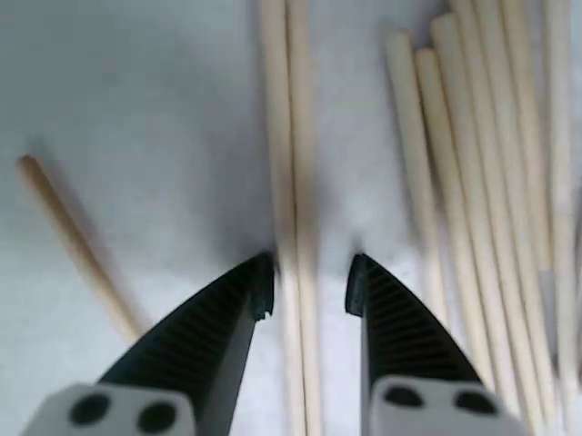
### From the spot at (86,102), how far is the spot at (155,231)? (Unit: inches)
1.5 in.

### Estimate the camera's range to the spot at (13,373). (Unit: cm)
13.1 cm.

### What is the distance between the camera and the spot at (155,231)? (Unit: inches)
4.7 in.

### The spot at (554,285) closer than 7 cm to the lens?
No.

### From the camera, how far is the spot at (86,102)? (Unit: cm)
10.6 cm.

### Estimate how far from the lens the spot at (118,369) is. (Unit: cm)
8.7 cm.

